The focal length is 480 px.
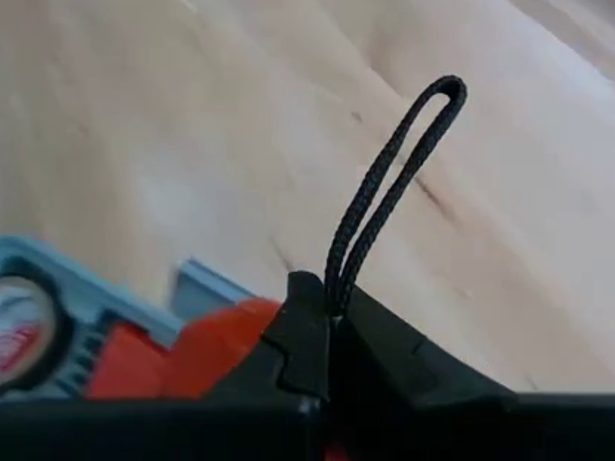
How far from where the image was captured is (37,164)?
22.2 cm

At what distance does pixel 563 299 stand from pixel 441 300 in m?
0.043

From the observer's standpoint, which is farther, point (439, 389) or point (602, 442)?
point (439, 389)

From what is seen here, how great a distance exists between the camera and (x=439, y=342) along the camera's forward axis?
0.171m

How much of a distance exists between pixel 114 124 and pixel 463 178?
0.538ft

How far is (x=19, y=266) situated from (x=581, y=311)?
0.206 m

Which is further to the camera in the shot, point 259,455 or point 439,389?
point 439,389

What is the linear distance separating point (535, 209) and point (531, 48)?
0.091 meters

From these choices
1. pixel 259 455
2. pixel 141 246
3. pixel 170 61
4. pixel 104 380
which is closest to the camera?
pixel 259 455

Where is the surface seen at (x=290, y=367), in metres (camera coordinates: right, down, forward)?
(-0.002, 0.018, 0.066)

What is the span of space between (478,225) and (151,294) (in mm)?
130

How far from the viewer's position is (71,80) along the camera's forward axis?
247 millimetres

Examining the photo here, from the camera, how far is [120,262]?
0.194 meters

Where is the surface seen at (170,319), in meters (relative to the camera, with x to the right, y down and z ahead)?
(-0.048, 0.031, 0.167)

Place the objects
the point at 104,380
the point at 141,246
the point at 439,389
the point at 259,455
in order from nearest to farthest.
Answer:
the point at 259,455 → the point at 439,389 → the point at 104,380 → the point at 141,246

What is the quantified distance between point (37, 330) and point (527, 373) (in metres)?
0.169

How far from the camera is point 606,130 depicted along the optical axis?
0.681ft

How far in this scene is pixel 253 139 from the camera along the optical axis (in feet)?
0.719

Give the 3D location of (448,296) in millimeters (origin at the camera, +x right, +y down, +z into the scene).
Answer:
(51, 24, 178)

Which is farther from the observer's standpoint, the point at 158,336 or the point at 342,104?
the point at 342,104

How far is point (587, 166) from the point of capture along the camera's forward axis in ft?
0.656

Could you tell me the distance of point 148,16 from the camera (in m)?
0.267

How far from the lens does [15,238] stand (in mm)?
183
